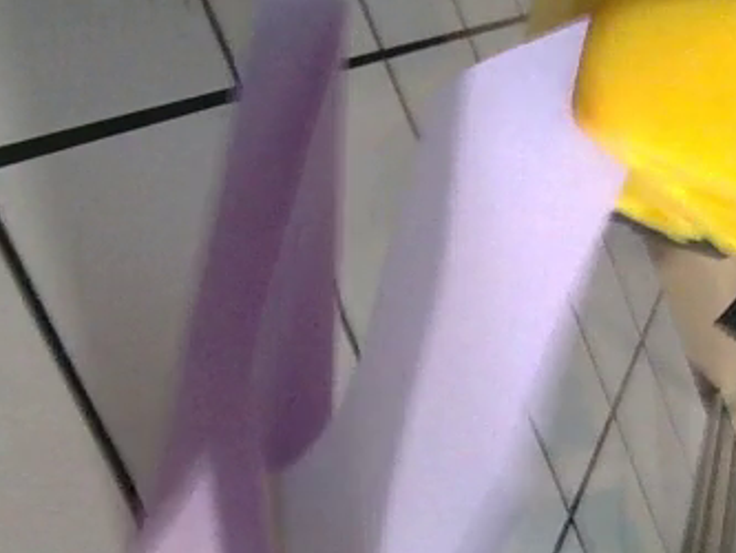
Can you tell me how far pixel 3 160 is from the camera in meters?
0.17

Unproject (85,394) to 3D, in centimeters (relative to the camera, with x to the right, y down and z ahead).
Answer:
(-5.6, 2.3, 17.0)

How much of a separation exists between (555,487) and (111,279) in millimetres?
236

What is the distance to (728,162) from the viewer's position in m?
0.11

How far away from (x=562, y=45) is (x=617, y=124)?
0.040 ft

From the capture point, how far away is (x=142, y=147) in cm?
20.5

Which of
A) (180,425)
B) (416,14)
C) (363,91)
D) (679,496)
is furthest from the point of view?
(679,496)

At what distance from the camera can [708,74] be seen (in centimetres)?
11.0

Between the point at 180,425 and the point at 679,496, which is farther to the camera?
the point at 679,496

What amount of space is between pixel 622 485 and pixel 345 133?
244 millimetres

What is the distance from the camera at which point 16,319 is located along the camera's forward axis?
161 mm

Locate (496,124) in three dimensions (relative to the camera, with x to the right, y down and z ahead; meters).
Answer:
(0.016, -0.018, 0.109)

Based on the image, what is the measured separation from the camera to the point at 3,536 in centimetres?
14.6

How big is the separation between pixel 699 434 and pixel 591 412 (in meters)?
0.21

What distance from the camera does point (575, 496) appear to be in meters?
0.37

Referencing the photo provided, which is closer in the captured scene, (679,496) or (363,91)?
(363,91)

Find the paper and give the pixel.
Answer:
(454, 332)

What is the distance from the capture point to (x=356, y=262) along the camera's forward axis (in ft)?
0.90
